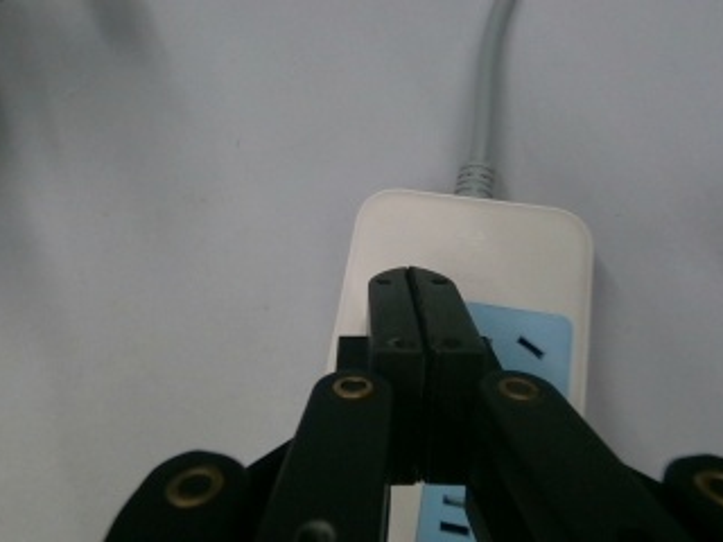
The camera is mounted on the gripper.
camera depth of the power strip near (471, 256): 14.4 centimetres
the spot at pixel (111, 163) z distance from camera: 20.1 centimetres
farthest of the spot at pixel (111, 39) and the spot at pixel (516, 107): the spot at pixel (111, 39)
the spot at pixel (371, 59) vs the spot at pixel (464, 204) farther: the spot at pixel (371, 59)
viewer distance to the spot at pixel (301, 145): 19.4 centimetres
